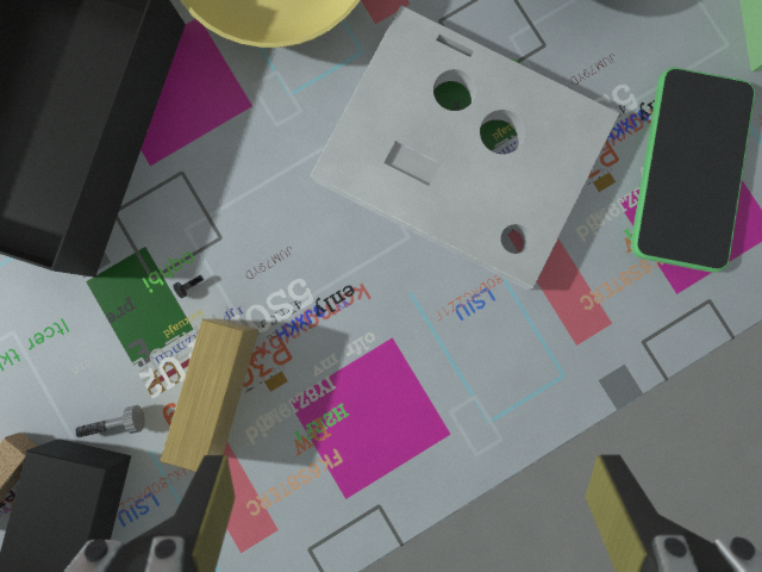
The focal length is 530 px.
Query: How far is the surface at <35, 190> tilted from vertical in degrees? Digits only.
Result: 90
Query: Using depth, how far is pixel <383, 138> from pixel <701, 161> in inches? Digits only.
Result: 9.2
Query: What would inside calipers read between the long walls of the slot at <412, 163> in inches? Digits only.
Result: 0.7
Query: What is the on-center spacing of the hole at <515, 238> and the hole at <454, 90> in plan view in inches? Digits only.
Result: 4.5
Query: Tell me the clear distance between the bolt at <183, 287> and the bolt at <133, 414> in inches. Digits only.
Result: 3.2
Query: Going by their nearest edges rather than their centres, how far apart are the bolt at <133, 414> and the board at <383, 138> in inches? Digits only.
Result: 8.0
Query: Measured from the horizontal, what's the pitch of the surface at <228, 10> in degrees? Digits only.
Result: 35
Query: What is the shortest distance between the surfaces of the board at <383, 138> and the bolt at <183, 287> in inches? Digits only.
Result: 4.2
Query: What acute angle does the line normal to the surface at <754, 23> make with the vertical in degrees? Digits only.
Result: 90
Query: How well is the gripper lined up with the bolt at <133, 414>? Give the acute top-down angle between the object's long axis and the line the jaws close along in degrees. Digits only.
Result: 13
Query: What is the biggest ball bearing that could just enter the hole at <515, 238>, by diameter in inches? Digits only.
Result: 0.8
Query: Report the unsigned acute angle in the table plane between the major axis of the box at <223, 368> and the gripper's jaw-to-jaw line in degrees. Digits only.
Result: 75
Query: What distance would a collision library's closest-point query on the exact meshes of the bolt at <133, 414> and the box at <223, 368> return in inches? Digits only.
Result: 1.2
